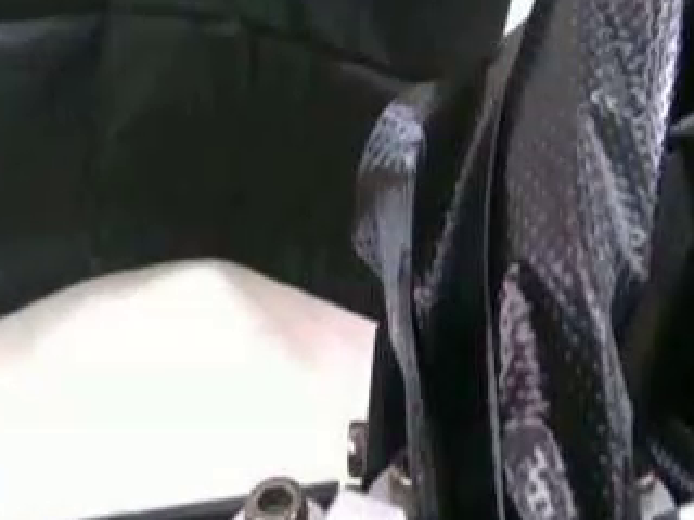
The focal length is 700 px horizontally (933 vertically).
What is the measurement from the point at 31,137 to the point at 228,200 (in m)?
0.12

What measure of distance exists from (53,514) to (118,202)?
18.7cm

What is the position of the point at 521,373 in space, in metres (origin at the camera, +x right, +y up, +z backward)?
(0.022, -0.011, -0.088)

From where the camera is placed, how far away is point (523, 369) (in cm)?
8.8

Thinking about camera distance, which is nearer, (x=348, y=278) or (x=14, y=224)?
(x=14, y=224)

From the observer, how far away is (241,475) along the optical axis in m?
0.55

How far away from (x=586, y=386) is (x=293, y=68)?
0.34m

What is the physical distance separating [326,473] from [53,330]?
0.23 m

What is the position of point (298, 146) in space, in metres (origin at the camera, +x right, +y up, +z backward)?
(-0.028, 0.050, -0.425)

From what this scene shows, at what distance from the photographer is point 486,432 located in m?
0.09

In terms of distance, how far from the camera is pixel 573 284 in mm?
86

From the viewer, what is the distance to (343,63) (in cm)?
40.4

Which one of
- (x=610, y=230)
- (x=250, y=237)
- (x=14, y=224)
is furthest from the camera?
(x=250, y=237)

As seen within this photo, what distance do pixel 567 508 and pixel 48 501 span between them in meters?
0.47

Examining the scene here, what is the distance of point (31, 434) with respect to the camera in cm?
46.3

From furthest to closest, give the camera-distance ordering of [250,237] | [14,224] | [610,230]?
[250,237], [14,224], [610,230]

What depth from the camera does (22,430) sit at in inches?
18.07

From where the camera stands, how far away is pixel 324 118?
0.42m

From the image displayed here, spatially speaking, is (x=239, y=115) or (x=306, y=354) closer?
(x=239, y=115)

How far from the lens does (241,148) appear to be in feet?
1.40

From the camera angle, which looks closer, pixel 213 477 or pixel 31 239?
pixel 31 239

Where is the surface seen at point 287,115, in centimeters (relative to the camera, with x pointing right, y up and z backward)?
(-3.3, 6.2, -41.9)

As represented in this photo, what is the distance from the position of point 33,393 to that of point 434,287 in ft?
1.36
